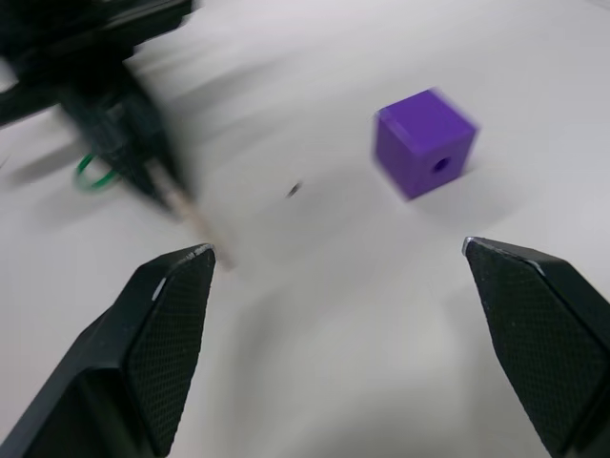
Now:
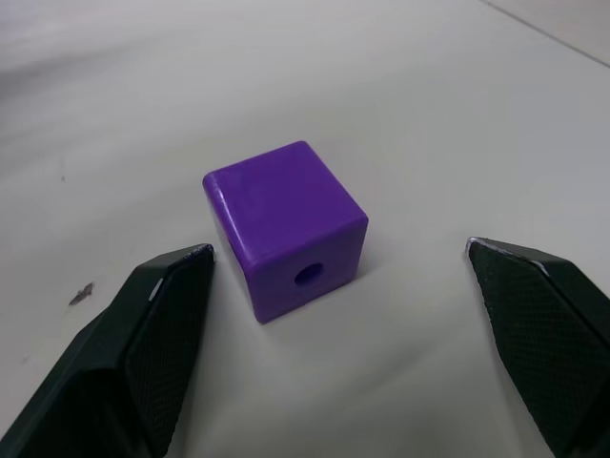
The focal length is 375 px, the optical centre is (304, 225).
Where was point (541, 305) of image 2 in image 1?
on the gripper
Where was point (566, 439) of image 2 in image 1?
on the gripper
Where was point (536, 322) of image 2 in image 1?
on the gripper
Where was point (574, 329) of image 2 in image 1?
on the gripper
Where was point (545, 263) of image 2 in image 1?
on the gripper
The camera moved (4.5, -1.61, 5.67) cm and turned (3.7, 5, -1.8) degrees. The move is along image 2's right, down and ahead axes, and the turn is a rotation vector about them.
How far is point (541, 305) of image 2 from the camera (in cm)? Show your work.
In image 1: it moves with the camera, so can't triangulate
Depth by eye ≈ 6.9 cm
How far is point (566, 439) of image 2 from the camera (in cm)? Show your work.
In image 1: it moves with the camera, so can't triangulate
Depth by eye ≈ 6.4 cm
